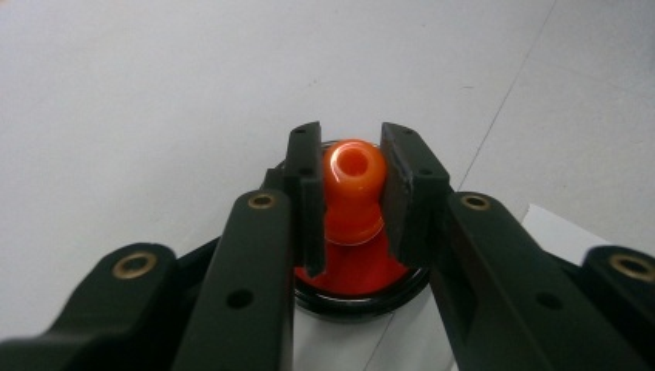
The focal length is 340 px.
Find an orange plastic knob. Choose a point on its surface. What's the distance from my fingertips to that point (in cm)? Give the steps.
Where the fingertips would meet: at (342, 171), depth ≈ 10.8 cm
Orange plastic knob: at (352, 159), depth ≈ 10.3 cm
Forward = object depth − fingertip depth = 10.3 − 10.8 = -0.5 cm
Right of the fingertips ≈ 0.3 cm
Down from the fingertips ≈ -0.3 cm
Straight-line distance = √(forward² + right² + down²) = √((-0.5)² + 0.3² + (-0.3)²) = 0.7 cm
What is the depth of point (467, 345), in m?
0.066
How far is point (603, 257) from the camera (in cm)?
6.2
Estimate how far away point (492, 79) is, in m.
0.173
